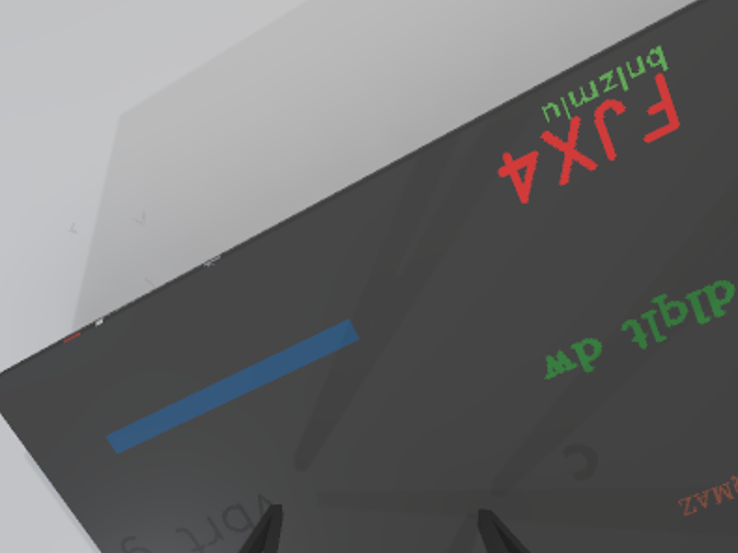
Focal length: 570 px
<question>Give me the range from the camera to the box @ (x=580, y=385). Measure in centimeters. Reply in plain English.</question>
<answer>12.0 cm or so.</answer>
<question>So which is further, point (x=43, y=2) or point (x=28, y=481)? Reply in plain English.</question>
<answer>Point (x=28, y=481), it's more distant.</answer>
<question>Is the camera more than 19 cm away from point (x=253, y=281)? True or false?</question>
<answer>false</answer>
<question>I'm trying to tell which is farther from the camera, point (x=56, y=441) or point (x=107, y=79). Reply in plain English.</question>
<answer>It's point (x=107, y=79).</answer>
